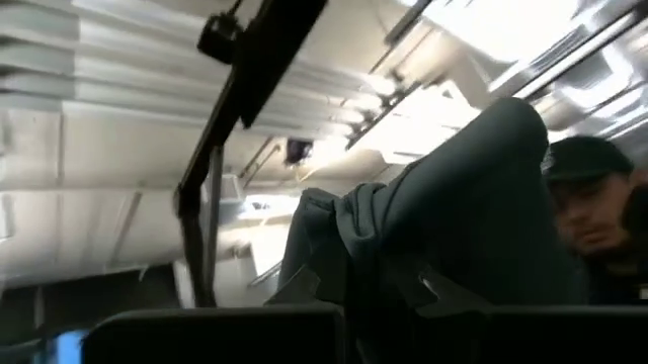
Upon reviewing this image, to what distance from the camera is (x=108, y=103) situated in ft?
3.507

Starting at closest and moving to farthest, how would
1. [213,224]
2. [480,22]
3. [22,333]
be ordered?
[213,224]
[480,22]
[22,333]

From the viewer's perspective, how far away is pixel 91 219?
2.054 meters

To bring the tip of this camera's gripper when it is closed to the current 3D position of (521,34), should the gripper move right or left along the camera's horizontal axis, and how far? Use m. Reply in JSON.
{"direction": "right", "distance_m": 0.780}

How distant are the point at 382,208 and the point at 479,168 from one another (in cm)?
3.0

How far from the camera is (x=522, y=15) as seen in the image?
1.235 meters

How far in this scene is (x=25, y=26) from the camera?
84.3cm

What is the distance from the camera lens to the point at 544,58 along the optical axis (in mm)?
1379

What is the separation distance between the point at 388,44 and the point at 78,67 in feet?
4.082

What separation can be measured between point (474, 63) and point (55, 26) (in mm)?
1654

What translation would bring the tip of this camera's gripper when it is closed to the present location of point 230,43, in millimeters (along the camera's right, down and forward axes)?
(-123, -184, 271)

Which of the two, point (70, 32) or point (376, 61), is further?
point (376, 61)

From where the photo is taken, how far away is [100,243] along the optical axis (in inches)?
91.01

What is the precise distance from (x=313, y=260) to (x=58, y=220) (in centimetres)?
247.7

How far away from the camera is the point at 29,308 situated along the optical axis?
7.929 ft

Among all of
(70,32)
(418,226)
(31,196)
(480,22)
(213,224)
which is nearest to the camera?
(418,226)

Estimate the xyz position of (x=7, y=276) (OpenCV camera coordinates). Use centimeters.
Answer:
(-218.4, 62.3, 222.2)

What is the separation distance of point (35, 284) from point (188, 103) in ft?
7.840

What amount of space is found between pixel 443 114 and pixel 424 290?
6.702 feet

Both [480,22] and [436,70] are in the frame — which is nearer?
[480,22]

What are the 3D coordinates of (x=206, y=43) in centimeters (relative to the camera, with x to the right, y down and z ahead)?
(-14.0, -16.4, 37.7)

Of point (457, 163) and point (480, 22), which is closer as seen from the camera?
point (457, 163)

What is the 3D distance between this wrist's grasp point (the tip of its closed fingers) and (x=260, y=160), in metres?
2.063

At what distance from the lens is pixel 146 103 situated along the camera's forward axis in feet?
3.607

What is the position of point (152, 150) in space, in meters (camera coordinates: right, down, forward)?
(-0.928, -0.188, 1.731)

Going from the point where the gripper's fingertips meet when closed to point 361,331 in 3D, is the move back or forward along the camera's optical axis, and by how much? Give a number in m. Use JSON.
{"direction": "back", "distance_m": 0.025}

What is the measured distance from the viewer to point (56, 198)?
179.2 cm
